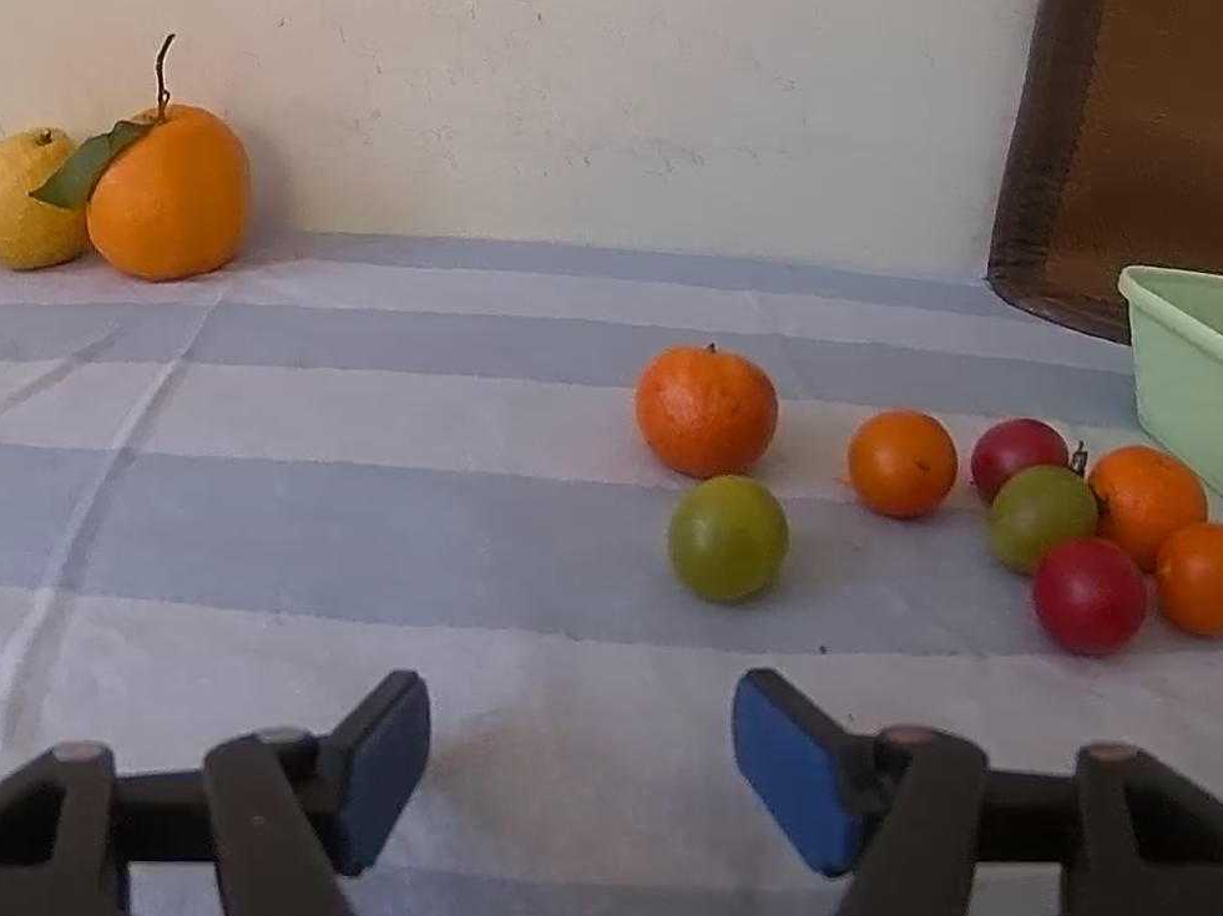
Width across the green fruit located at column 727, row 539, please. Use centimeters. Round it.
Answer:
3 cm
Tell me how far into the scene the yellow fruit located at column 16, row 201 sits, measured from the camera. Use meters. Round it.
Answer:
I'd estimate 0.35 m.
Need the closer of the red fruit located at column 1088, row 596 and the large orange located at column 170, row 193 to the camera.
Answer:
The red fruit.
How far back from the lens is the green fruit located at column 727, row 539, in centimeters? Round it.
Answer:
Around 20 cm.
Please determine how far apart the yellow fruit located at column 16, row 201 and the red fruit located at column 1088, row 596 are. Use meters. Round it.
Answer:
They're about 0.44 m apart.
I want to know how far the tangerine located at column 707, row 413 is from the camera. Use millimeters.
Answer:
About 243 mm.
